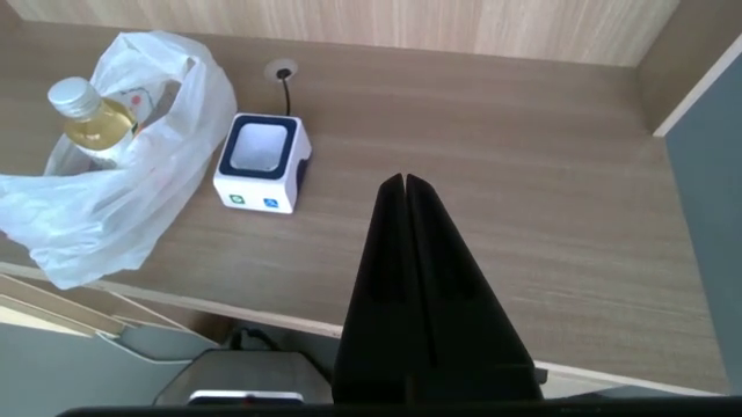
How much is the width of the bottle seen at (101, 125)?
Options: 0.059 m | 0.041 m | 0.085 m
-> 0.059 m
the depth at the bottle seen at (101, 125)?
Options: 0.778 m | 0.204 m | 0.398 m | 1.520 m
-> 0.398 m
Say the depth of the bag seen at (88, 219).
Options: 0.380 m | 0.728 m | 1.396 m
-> 0.380 m
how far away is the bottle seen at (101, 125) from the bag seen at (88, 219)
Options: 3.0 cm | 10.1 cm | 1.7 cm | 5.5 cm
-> 10.1 cm
